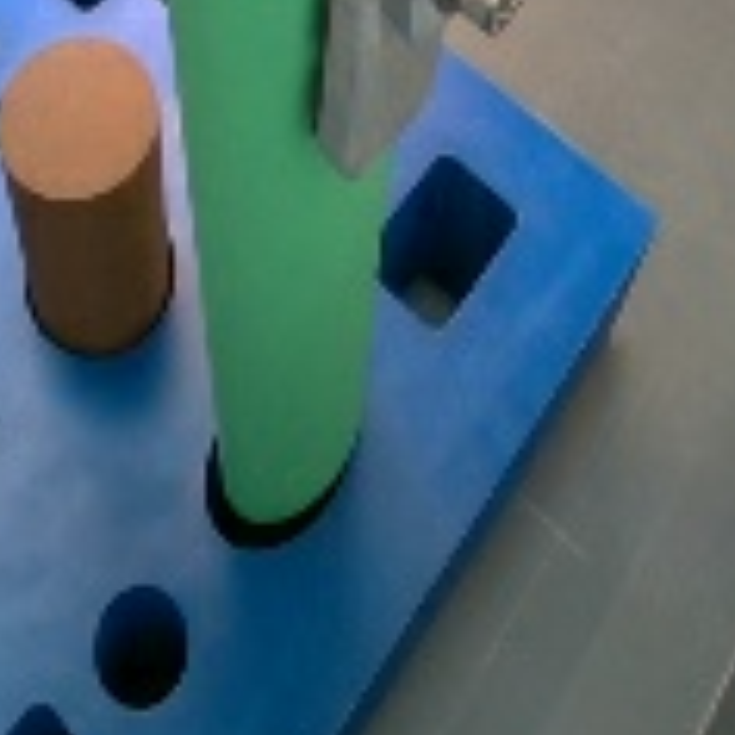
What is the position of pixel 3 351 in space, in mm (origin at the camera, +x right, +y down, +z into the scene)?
(-100, -3, 259)

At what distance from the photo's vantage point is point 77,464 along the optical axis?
24.9 cm

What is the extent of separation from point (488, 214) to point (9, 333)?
0.146 metres

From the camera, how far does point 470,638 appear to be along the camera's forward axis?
0.297 metres

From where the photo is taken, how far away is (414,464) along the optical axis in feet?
0.858

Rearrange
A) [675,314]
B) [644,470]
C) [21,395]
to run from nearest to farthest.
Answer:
1. [21,395]
2. [644,470]
3. [675,314]

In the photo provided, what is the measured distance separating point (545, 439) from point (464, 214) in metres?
0.058

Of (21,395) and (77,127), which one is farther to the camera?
(21,395)

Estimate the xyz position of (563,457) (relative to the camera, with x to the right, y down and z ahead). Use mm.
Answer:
(61, 21, 324)

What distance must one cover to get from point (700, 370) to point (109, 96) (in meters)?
0.210

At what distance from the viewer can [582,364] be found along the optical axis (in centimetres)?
29.9

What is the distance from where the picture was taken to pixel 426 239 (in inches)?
12.88

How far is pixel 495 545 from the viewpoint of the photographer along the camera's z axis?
309mm

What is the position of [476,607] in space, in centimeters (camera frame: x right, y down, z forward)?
(3.1, 5.2, 30.1)

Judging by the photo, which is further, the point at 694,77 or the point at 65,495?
the point at 694,77

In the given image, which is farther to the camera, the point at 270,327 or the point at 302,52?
the point at 270,327

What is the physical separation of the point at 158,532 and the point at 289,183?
117 mm

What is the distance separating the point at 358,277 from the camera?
0.599 feet

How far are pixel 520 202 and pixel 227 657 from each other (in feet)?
0.438

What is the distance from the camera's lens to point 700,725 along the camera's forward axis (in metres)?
0.297

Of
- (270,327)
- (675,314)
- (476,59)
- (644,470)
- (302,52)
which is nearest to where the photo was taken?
(302,52)

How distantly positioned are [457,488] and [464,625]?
5.0 cm

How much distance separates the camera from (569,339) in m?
0.282
